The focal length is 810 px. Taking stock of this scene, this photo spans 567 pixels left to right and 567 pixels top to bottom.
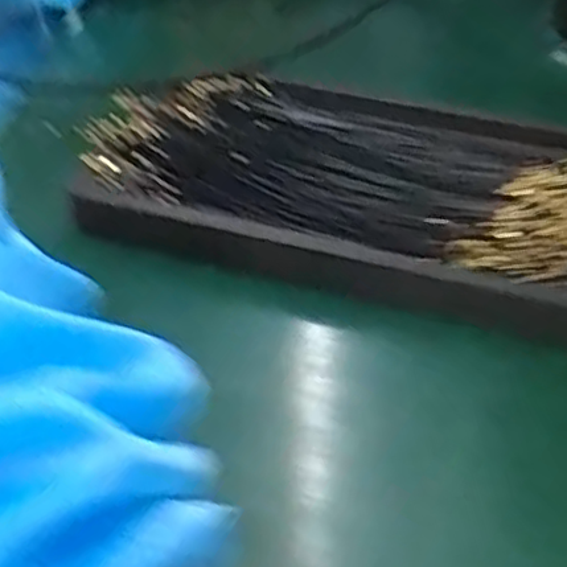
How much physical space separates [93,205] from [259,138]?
0.327 feet

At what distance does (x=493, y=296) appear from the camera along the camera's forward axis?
0.328 m

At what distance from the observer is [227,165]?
0.401 metres

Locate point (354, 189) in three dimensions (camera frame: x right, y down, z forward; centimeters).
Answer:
(3.4, -4.5, 38.8)

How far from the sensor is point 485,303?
12.95 inches

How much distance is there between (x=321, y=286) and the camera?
355 millimetres

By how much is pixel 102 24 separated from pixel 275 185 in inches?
12.40

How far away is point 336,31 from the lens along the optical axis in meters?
0.645

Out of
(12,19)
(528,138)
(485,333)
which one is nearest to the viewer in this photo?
(485,333)

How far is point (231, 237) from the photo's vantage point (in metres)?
0.355

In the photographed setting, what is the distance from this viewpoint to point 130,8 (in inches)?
25.29

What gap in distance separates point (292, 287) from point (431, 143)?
12.5 centimetres

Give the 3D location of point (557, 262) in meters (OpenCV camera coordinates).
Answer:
(0.119, -0.009, 0.351)

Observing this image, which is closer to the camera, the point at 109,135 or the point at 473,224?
the point at 473,224

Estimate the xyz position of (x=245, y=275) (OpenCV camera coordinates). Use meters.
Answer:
(-0.017, -0.004, 0.365)

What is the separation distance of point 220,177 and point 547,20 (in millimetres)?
346

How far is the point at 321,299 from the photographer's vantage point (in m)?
0.359

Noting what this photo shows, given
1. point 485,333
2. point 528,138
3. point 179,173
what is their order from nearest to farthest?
point 485,333 → point 179,173 → point 528,138

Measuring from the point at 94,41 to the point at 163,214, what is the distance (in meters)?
0.305

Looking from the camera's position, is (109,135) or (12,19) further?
(12,19)

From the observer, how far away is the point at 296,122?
1.433 ft

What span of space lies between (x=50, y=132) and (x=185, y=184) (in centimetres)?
7.8

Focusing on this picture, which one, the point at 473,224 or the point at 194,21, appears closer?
the point at 473,224
